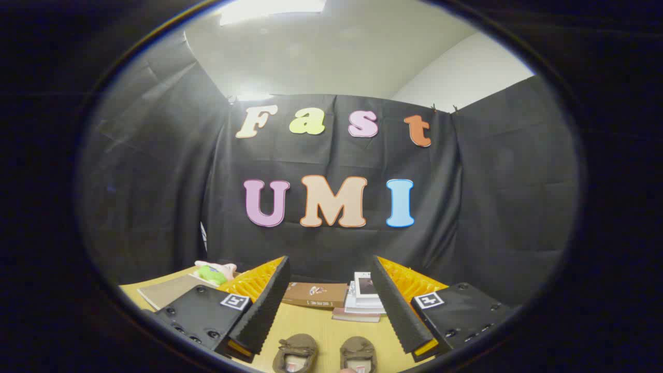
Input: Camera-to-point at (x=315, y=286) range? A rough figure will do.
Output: 62 cm
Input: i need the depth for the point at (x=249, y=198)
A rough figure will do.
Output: 100 cm
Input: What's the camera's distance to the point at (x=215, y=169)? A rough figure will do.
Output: 100 cm
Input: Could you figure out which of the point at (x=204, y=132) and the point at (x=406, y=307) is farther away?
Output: the point at (x=204, y=132)
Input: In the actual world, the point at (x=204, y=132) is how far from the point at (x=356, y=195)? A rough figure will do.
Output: 118 cm
